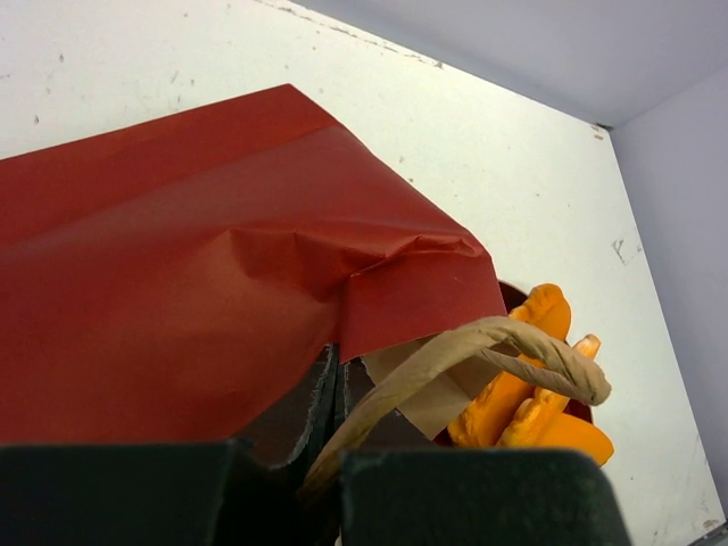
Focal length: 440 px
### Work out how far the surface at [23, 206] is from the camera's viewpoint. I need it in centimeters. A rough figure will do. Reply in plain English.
I'd estimate 26 centimeters.

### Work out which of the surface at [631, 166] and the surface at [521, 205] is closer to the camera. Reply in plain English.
Pretty sure it's the surface at [521, 205].

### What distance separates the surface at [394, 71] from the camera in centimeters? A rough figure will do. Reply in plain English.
57 centimeters from the camera.

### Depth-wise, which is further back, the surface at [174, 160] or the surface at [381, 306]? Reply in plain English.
The surface at [174, 160], by depth.

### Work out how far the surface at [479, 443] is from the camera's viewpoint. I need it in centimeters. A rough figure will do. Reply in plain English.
Its depth is about 40 centimeters.

